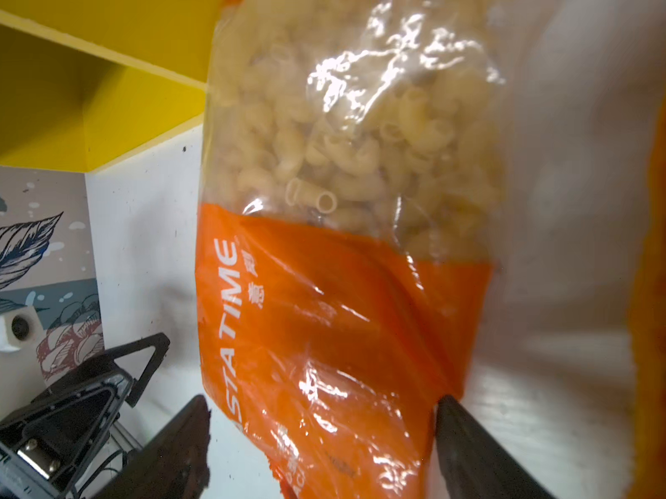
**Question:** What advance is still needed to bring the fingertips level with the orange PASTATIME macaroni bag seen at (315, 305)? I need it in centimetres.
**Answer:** 2.7

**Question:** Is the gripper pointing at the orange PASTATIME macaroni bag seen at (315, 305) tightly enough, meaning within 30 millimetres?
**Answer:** yes

